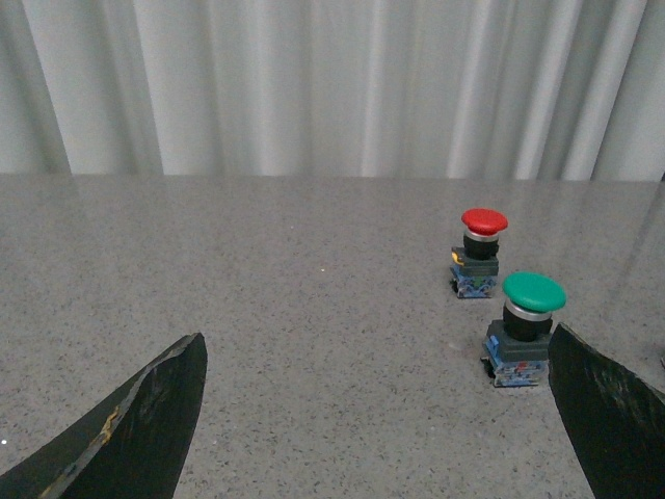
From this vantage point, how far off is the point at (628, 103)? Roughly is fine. 0.61 m
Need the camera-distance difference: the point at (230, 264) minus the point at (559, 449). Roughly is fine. 0.18 m
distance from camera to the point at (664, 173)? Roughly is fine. 0.64 m
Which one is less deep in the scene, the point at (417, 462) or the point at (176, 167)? The point at (417, 462)
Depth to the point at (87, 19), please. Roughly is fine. 0.58 m
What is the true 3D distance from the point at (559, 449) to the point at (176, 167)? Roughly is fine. 0.62 m
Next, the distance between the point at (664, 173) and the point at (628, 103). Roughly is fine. 0.13 m
